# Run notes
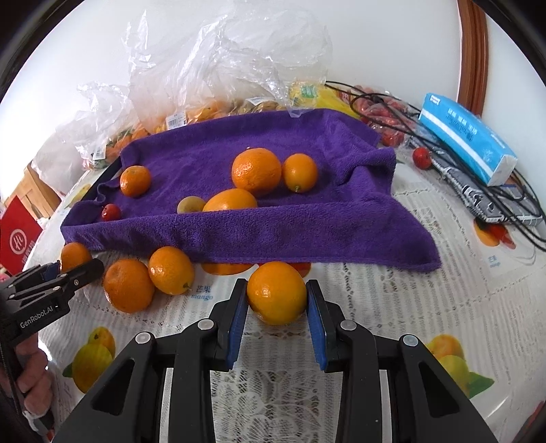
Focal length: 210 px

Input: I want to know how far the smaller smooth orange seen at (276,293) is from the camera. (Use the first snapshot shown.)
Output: Close to 97 millimetres.
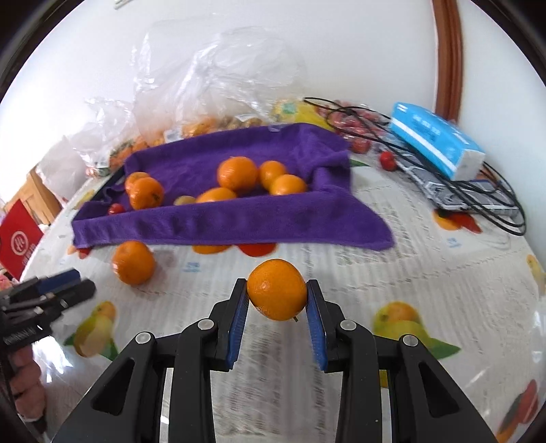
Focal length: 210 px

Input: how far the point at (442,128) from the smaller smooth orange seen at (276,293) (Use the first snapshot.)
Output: Close to 310 millimetres.
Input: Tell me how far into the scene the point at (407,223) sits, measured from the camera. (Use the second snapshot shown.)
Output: 179 millimetres from the camera.
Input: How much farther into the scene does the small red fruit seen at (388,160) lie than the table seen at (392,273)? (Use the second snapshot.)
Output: Roughly 100 millimetres.
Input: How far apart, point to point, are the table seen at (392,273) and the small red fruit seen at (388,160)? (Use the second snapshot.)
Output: 175 millimetres or so.
